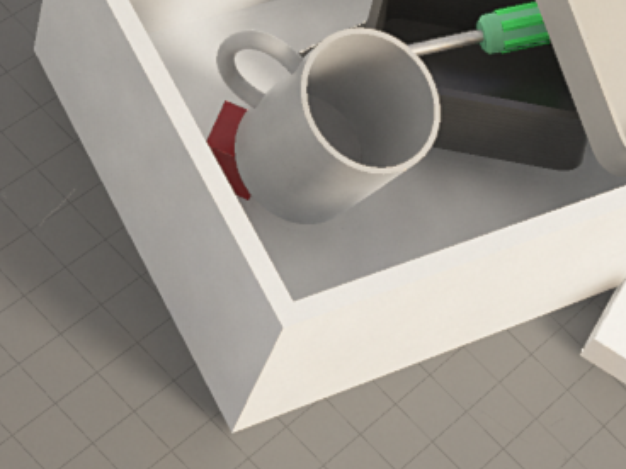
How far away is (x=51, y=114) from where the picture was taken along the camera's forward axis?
3.282ft

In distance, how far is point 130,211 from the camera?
3.152 ft

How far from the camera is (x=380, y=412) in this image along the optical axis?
953 mm

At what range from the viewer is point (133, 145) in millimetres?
927

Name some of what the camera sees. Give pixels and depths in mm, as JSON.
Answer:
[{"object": "mug", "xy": [347, 106], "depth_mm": 987}]

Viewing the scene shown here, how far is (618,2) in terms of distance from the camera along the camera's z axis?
1.02 m

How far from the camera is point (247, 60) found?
1.05m

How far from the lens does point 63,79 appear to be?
99.1 centimetres

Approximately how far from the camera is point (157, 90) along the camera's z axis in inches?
34.57
